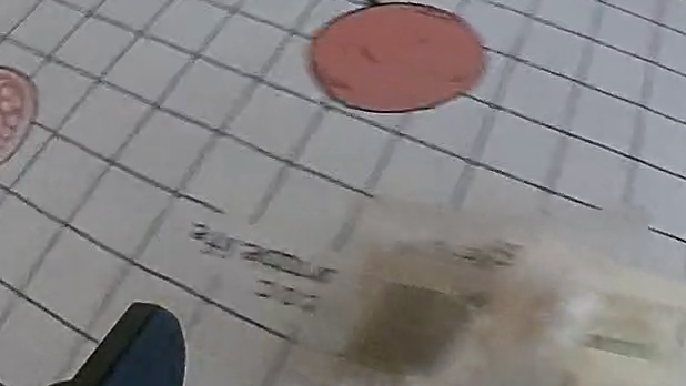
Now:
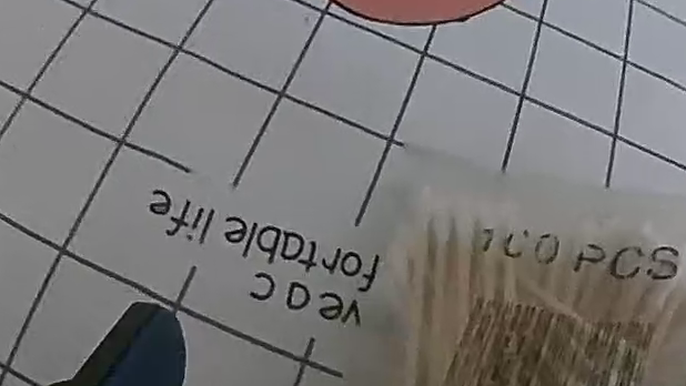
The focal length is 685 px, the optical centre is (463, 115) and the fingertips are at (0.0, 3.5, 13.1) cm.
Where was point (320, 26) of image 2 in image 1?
[322, 116]
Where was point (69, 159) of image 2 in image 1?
[139, 203]
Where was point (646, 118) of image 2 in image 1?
[581, 176]
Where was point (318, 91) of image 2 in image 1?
[317, 161]
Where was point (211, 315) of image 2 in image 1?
[231, 307]
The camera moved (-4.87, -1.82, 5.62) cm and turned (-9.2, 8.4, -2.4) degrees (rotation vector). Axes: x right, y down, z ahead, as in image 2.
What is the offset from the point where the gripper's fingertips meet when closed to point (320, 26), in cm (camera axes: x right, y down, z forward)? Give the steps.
Same point in image 1: (322, 116)
Lens distortion: small
Corrected for the turn = (322, 116) rotated by (9.2, -8.4, 2.4) degrees = (213, -6)
Disparity in x = 213 - 320 = -107 px
Pixels from centre = 213 - 463 = -250 px
Depth = (focal length · move right - pixels from centre · move ahead) / disparity = (685 · (-4.87) - (-250) · 5.62) / (-107) = (-3335.95 - (-1405)) / (-107) = -1930.95 / (-107) = 18.0 cm
Right of the camera = (x - centre x) · depth / focal length = (320 - 463) · 18.0 / 685 = -3.8 cm
Down from the camera = (y - centre y) · depth / focal length = (26 - 115) · 18.0 / 685 = -2.3 cm
From the fingertips = (right, down, depth) - fingertips = (-3.8, -2.3, 18.0) - (0.0, 3.5, 13.1) = (-3.8, -5.8, 4.9) cm
Would closing now pinch that exact spot? no
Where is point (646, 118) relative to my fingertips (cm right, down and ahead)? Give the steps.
Same point in image 1: (581, 176)
Lens distortion: small
Corrected for the turn = (581, 176) rotated by (9.2, -8.4, 2.4) degrees = (479, 68)
Disparity in x = 479 - 646 = -167 px
Pixels from centre = 479 - 463 = 16 px
Depth = (focal length · move right - pixels from centre · move ahead) / disparity = (685 · (-4.87) - 16 · 5.62) / (-167) = (-3335.95 - 89.92) / (-167) = -3425.87 / (-167) = 20.5 cm
Right of the camera = (x - centre x) · depth / focal length = (646 - 463) · 20.5 / 685 = 5.5 cm
Down from the camera = (y - centre y) · depth / focal length = (118 - 115) · 20.5 / 685 = 0.1 cm
From the fingertips = (right, down, depth) - fingertips = (5.5, 0.1, 20.5) - (0.0, 3.5, 13.1) = (5.5, -3.4, 7.4) cm
Would closing now pinch that exact spot? no
